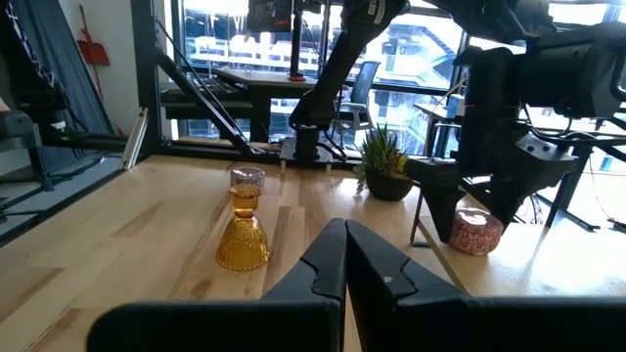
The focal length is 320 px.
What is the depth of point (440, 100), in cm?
339.1
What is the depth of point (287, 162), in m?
0.760
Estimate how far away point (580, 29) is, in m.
0.266
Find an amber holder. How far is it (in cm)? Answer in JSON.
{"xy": [243, 235], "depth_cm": 38.5}
